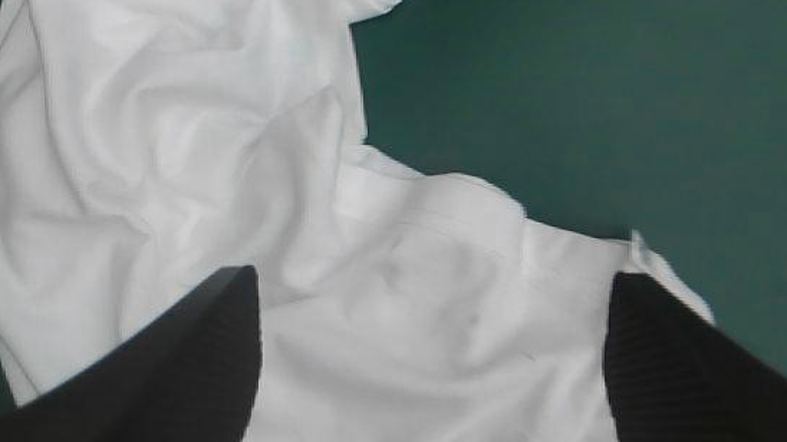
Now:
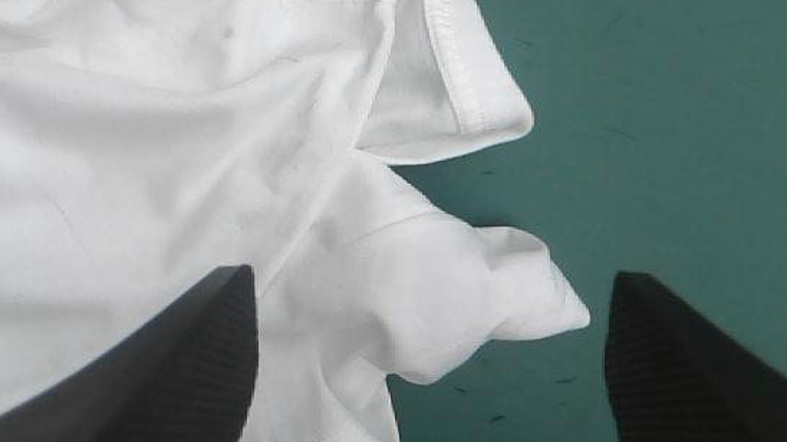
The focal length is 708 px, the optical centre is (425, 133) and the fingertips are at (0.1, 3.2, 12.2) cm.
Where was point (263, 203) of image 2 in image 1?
out of view
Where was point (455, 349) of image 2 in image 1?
out of view
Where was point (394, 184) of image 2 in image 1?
out of view
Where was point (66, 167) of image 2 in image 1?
[316, 412]
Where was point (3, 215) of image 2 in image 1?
out of view
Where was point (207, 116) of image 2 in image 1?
[446, 400]
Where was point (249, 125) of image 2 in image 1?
[479, 409]
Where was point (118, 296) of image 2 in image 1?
out of view
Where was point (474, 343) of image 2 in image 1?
out of view
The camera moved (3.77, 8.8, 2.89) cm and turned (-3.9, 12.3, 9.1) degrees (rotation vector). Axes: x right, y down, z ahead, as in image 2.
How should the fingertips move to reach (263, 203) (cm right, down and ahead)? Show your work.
Same point in image 1: out of view, so can't triangulate
Depth by eye ≈ 24.1 cm
Right of the camera = (x − centre x) × depth / focal length = (263 − 425) × 24.1 / 708 = -5.5 cm
Down from the camera = (y − centre y) × depth / focal length = (203 − 133) × 24.1 / 708 = 2.4 cm
From the fingertips = (right, down, depth) − fingertips = (-5.5, 2.4, 24.1) − (0.1, 3.2, 12.2) = (-5.6, -0.8, 11.9) cm
Between the fingers? no
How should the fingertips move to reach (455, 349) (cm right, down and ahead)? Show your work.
Same point in image 1: out of view, so can't triangulate
Depth by eye ≈ 24.4 cm
Right of the camera = (x − centre x) × depth / focal length = (455 − 425) × 24.4 / 708 = 1.0 cm
Down from the camera = (y − centre y) × depth / focal length = (349 − 133) × 24.4 / 708 = 7.4 cm
From the fingertips = (right, down, depth) − fingertips = (1.0, 7.4, 24.4) − (0.1, 3.2, 12.2) = (0.9, 4.2, 12.2) cm
Between the fingers? no
